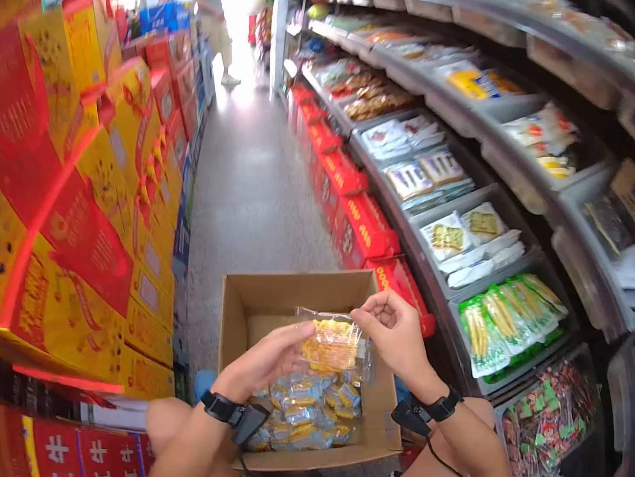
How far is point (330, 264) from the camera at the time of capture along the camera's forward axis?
1162 mm

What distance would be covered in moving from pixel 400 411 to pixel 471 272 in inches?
15.09

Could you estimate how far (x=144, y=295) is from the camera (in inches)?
21.85

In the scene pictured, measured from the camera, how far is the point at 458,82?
1.488 ft

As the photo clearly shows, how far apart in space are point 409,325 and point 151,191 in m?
0.798

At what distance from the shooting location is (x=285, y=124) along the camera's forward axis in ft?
6.379

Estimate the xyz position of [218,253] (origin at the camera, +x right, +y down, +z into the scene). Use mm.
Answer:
(-438, 67, 1123)

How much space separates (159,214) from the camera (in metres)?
0.773

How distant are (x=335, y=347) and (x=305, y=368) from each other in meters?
0.064

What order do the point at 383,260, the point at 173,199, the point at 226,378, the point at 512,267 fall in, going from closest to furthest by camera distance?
the point at 226,378
the point at 512,267
the point at 383,260
the point at 173,199

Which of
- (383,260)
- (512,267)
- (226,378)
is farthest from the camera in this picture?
(383,260)

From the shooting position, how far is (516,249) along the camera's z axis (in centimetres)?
52.6

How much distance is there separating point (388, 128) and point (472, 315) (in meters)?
0.687

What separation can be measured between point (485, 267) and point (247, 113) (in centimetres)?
239.5

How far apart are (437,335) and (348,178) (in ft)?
2.144

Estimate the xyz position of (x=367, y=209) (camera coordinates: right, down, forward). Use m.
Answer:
(0.181, -0.102, 0.937)

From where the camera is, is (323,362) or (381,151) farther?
(381,151)

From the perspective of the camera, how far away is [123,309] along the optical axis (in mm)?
434

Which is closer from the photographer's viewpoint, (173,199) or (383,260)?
(383,260)

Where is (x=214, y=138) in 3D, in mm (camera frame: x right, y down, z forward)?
(-774, -767, 1811)

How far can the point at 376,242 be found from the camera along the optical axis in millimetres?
845

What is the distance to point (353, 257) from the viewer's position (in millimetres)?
966
